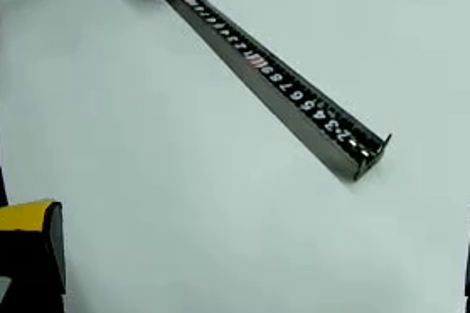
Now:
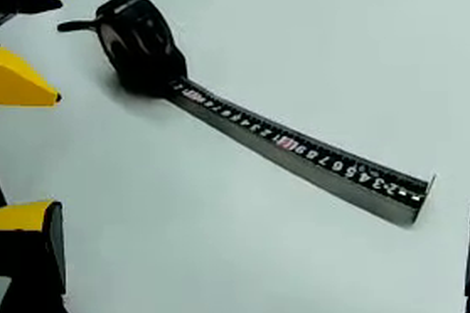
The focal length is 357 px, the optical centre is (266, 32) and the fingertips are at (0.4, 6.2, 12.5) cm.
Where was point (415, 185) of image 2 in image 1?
[369, 139]
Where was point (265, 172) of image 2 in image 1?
[228, 85]
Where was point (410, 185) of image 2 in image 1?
[363, 138]
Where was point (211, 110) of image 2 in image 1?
[199, 14]
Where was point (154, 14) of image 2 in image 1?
out of view
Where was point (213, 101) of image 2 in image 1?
[203, 7]
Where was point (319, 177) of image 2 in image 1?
[275, 103]
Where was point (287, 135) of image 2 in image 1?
[259, 53]
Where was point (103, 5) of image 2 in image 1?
out of view
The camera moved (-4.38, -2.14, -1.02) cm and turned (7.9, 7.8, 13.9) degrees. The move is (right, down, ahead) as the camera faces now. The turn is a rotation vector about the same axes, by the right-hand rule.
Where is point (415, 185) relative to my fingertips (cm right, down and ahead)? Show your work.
Match in image 1: (369, 139)
Lens distortion: too large to triangulate
Depth ≈ 19.2 cm
Right of the camera ≈ 9.2 cm
Down from the camera ≈ 9.5 cm
From the fingertips = (right, down, depth) − fingertips = (9.2, 9.5, 19.2) − (0.4, 6.2, 12.5) = (8.8, 3.3, 6.7) cm
Between the fingers? no
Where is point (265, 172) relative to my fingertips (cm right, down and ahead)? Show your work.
Match in image 1: (228, 85)
Lens distortion: small
Corrected for the turn = (228, 85) rotated by (-7.9, -7.8, -13.9) degrees = (197, 152)
Disparity in x = 197 − 265 = -68 px
Pixels from centre = 197 − 266 = -69 px
Depth = (focal length × move right − pixels from centre × move ahead) / disparity = (357 × (-4.38) − (-69) × (-1.02)) / (-68) = (-1563.66 − 70.38) / (-68) = -1634.04 / (-68) = 24.0 cm
Right of the camera ≈ -0.1 cm
Down from the camera ≈ 10.0 cm
From the fingertips = (right, down, depth) − fingertips = (-0.1, 10.0, 24.0) − (0.4, 6.2, 12.5) = (-0.5, 3.8, 11.5) cm
Between the fingers? no
